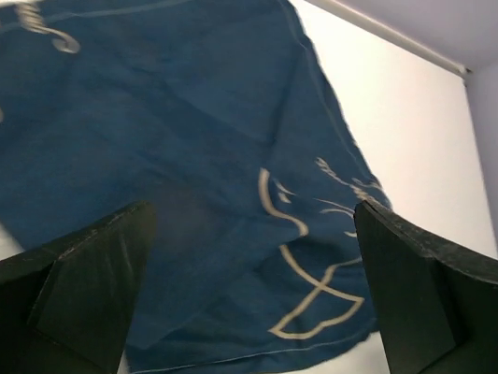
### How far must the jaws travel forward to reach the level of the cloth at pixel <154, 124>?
13.4cm.

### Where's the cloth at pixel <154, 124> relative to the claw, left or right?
Left.

